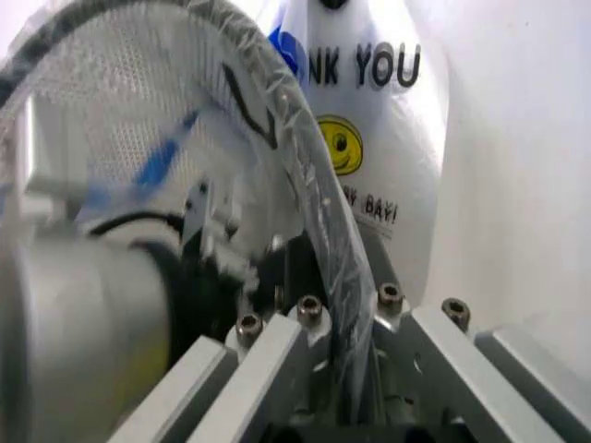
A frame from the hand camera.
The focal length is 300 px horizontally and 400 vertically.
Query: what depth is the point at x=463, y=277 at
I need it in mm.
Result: 487mm
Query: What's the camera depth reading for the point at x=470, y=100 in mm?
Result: 413mm
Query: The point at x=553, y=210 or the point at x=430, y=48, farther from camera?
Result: the point at x=553, y=210
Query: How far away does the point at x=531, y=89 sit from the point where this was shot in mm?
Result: 397mm
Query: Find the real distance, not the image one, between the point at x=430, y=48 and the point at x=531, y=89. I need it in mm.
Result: 163mm
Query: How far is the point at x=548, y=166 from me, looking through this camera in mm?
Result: 421mm
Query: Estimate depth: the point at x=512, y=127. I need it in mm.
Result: 414mm
